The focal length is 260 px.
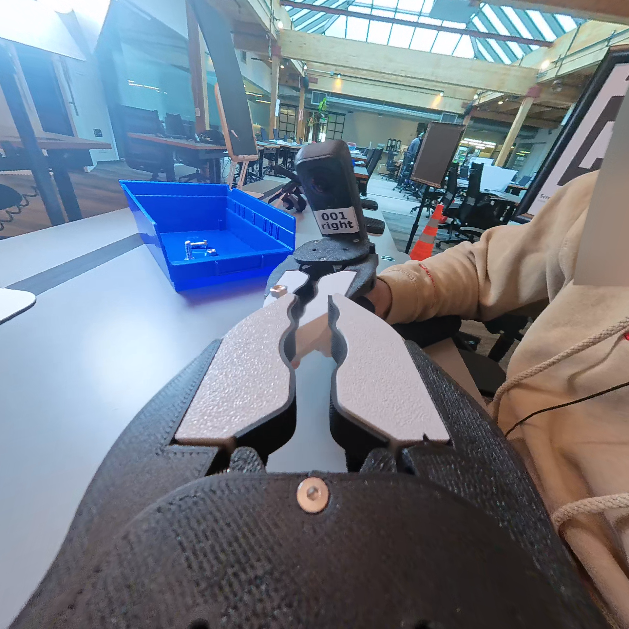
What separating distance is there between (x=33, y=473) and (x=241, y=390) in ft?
0.713

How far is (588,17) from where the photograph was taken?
329.8 cm

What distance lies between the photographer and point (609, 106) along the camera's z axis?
19.22 inches

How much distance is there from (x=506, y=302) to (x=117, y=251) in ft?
2.082

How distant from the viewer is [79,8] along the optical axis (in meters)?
0.435

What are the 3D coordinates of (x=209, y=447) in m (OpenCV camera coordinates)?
(-0.025, 0.031, 0.062)

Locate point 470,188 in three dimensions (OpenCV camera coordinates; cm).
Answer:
(187.3, -151.4, 317.2)

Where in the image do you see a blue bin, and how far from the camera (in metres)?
(218, 269), 0.395 metres

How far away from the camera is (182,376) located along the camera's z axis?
79 millimetres

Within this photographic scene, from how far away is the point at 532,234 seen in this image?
322 mm

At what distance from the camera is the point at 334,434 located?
0.252 ft

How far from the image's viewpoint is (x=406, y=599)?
3.8cm

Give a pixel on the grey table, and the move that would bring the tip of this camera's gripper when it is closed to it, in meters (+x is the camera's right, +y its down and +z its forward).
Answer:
[85, 340], offset (-0.248, 0.037, 0.142)

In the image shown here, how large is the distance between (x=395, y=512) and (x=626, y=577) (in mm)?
232

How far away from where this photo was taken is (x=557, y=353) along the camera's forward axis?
231mm

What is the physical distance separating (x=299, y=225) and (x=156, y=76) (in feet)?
20.020

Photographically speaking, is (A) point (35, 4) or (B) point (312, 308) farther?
(A) point (35, 4)

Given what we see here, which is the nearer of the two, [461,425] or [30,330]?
[461,425]

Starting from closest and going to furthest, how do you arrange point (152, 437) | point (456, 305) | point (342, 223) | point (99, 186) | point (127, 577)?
point (127, 577) < point (152, 437) < point (342, 223) < point (456, 305) < point (99, 186)
